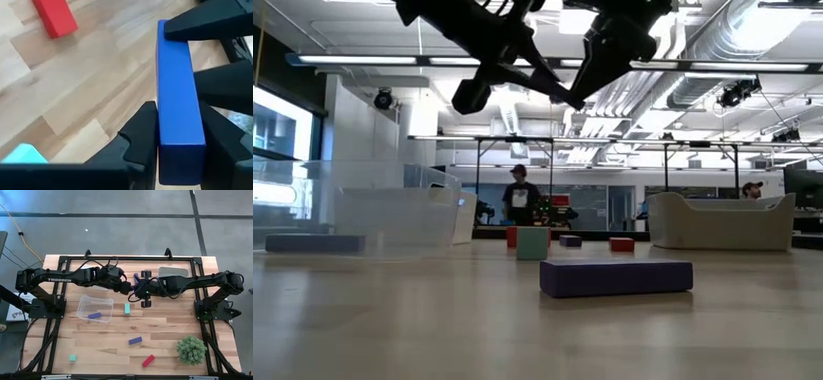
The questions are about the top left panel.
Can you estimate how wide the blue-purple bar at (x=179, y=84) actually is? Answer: 1.5 centimeters
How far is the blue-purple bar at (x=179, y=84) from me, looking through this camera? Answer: 9.7 centimeters
